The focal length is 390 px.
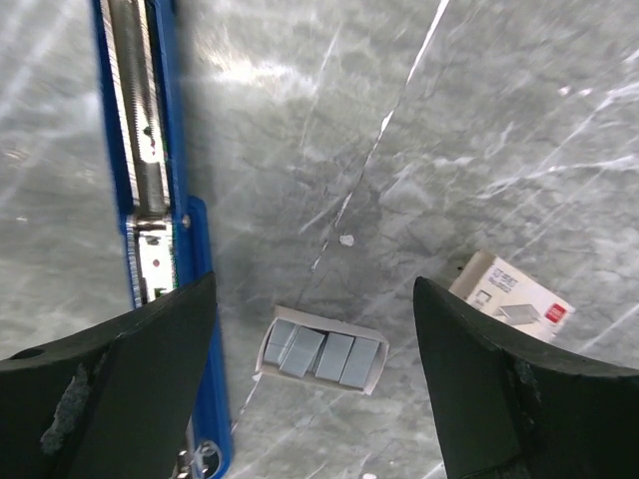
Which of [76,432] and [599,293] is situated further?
[599,293]

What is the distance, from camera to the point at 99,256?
176 millimetres

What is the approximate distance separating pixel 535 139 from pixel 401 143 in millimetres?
65

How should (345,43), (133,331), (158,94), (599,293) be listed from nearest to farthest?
(133,331), (158,94), (345,43), (599,293)

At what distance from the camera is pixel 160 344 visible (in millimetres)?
100

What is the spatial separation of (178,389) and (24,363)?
0.165 ft

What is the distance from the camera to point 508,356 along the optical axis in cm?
7.6

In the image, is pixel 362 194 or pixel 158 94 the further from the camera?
pixel 362 194

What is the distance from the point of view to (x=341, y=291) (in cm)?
19.3

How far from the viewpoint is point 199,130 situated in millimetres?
167

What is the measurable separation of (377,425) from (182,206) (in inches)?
6.18

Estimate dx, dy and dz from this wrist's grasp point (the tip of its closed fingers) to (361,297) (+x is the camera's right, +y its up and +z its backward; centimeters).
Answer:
(2.3, -1.1, -4.6)

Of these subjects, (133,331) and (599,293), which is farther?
(599,293)

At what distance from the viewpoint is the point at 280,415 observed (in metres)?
0.21

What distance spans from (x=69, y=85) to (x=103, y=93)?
35mm

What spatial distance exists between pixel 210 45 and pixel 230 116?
0.094 feet

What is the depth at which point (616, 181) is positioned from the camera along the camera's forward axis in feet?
0.64

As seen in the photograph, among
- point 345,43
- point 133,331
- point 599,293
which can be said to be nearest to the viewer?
point 133,331

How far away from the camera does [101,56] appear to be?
0.13 metres

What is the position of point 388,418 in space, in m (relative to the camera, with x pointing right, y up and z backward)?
(0.034, -0.100, -0.216)

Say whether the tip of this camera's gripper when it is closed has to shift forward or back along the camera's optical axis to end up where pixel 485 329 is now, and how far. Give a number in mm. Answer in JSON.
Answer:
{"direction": "back", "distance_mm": 56}

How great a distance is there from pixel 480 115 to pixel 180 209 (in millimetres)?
137

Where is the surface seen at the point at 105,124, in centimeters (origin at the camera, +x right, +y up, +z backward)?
(-7.9, 4.0, -13.9)

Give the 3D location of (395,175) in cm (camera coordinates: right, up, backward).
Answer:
(3.2, 2.9, -18.1)

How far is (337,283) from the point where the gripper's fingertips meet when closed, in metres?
0.04

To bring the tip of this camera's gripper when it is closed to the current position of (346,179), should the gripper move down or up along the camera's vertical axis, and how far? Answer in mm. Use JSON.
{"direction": "up", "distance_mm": 45}

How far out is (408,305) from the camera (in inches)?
7.84
